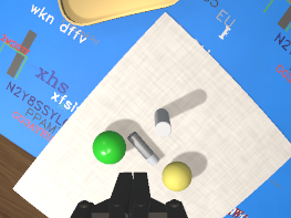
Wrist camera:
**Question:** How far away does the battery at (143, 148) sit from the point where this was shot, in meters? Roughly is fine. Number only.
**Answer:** 0.39

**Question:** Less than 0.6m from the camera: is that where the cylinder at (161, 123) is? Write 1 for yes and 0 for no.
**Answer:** 1

